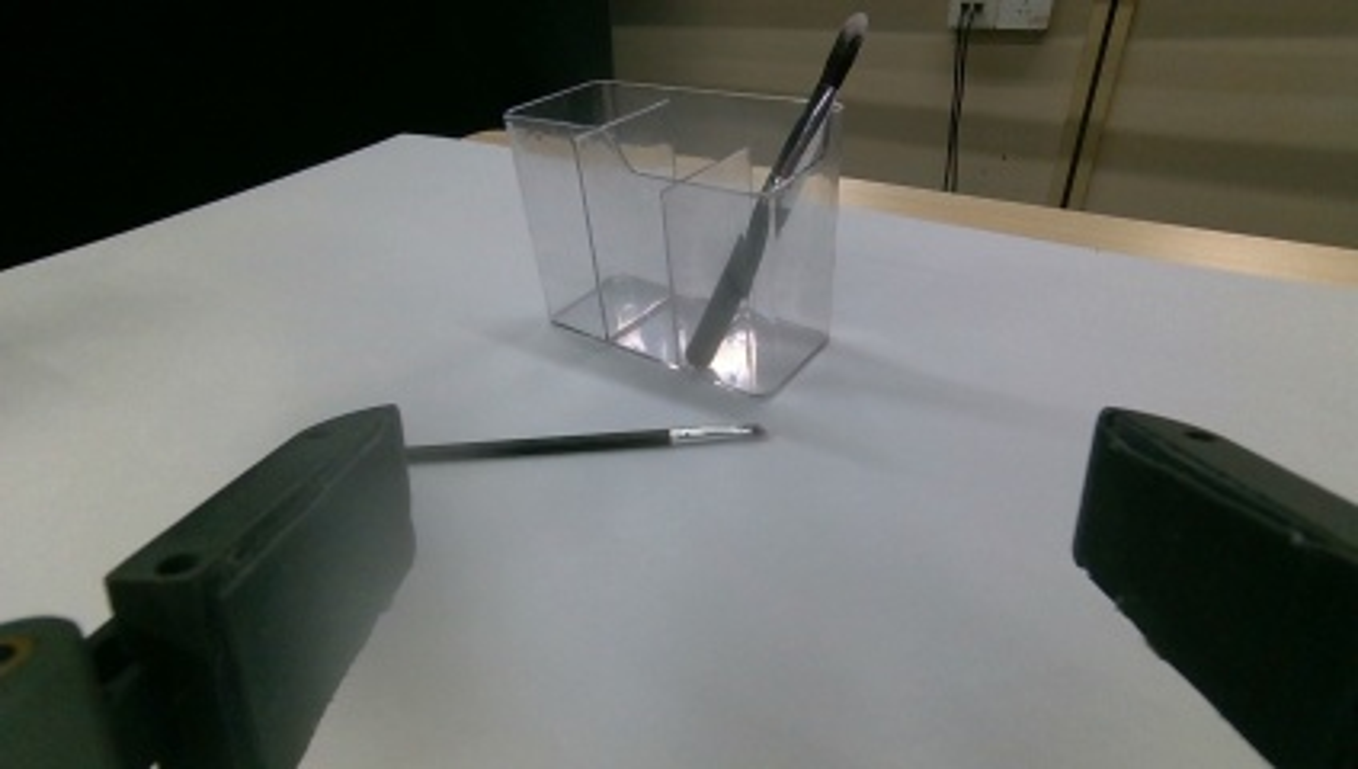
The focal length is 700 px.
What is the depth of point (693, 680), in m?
0.18
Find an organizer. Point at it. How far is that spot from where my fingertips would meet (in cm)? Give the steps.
Where the fingertips would meet: at (732, 423), depth ≈ 11.2 cm
Organizer: at (648, 235), depth ≈ 26.5 cm
Ahead = object depth − fingertip depth = 26.5 − 11.2 = 15.3 cm
Right of the fingertips ≈ -2.0 cm
Down from the fingertips ≈ -6.2 cm
Distance = √(ahead² + right² + down²) = √(15.3² + (-2.0)² + (-6.2)²) = 16.6 cm
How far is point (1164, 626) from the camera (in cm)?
7.5
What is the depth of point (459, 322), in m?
0.35
